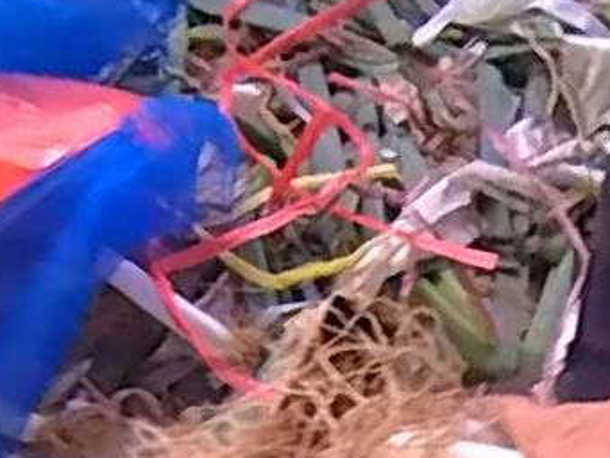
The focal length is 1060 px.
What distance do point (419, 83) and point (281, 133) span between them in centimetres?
14.5

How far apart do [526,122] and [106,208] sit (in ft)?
1.404

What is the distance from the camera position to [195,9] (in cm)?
115.3

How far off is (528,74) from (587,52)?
0.195 feet

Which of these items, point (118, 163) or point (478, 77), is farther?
point (478, 77)

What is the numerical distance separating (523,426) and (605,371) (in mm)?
323

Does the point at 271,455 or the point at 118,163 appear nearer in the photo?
the point at 271,455

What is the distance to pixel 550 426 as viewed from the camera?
0.429 metres

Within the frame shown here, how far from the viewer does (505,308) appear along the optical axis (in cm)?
93.7

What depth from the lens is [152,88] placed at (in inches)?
43.33

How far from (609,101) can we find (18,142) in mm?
555

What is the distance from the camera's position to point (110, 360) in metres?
0.836

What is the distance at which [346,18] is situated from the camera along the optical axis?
3.548 ft

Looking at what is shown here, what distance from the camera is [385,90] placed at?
40.78 inches

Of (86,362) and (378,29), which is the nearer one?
(86,362)

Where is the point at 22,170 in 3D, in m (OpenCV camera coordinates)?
(-0.210, -0.043, 0.788)

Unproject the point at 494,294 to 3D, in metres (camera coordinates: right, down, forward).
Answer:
(0.167, 0.058, 0.937)

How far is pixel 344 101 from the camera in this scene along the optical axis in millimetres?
1022

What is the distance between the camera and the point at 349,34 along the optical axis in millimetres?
1078

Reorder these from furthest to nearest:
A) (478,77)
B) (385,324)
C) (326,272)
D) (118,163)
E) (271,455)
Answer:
(478,77)
(326,272)
(118,163)
(385,324)
(271,455)

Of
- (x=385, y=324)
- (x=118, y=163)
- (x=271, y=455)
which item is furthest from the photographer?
(x=118, y=163)

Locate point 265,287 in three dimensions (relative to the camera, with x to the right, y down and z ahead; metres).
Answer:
(-0.033, 0.049, 0.886)

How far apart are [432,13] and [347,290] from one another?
397mm
